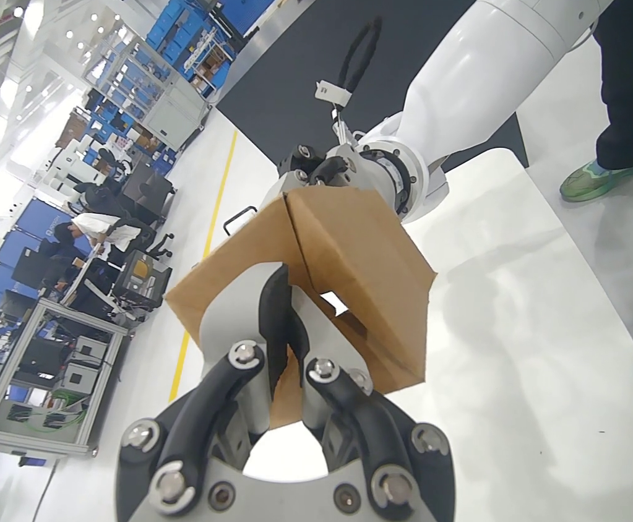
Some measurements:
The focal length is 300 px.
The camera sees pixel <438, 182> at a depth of 0.329m.
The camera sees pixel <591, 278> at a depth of 0.326m.
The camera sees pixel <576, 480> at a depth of 0.249m.
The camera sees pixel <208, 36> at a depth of 5.180m.
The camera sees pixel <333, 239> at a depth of 0.113m.
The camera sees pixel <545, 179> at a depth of 1.148m.
